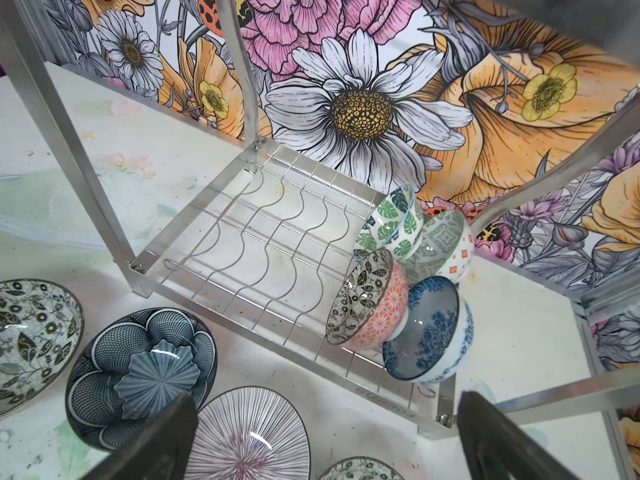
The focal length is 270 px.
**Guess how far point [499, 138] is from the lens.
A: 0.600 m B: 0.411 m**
B

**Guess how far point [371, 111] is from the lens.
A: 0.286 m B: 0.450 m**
B

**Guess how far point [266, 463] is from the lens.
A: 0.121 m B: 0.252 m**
B

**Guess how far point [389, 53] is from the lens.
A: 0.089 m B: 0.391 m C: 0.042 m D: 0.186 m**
B

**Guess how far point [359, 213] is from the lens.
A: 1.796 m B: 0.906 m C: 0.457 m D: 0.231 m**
C

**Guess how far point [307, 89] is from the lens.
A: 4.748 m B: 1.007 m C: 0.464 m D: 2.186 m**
C

